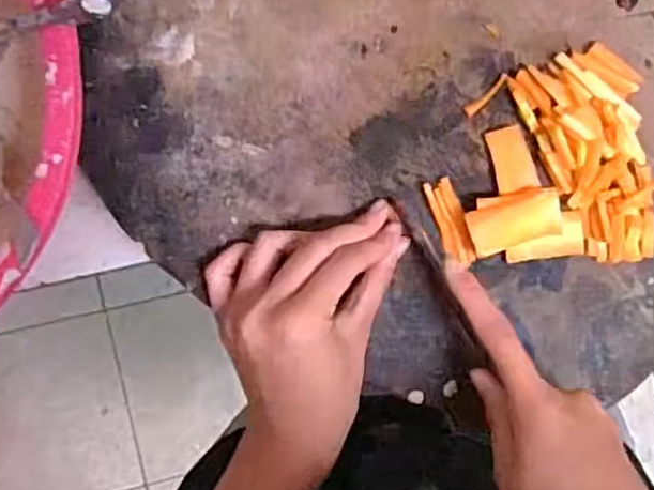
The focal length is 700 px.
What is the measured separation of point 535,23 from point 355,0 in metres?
0.10

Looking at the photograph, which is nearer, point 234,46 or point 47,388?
point 234,46

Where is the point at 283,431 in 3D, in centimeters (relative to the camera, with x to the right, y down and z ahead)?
(-1.8, 8.5, 34.3)

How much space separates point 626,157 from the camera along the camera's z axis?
0.35 metres

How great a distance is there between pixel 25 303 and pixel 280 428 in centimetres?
94.8

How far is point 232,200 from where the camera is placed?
37.3cm

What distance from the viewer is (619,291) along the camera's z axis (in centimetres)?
37.3

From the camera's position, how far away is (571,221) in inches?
14.38

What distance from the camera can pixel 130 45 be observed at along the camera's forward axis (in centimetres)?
36.4

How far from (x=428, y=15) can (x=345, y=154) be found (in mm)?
86

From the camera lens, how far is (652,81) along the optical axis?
1.178ft

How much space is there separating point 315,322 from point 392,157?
0.10 meters

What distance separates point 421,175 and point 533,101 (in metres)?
0.07

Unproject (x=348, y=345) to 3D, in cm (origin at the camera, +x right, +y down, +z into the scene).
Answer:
(1.2, 4.7, 34.6)

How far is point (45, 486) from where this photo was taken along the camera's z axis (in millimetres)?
1248

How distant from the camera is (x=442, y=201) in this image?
0.37 meters

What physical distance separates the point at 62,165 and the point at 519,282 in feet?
0.75

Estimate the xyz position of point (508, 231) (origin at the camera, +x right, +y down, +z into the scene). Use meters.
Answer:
(0.095, -0.007, 0.356)

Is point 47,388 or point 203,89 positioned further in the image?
point 47,388

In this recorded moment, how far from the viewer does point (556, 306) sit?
0.38m
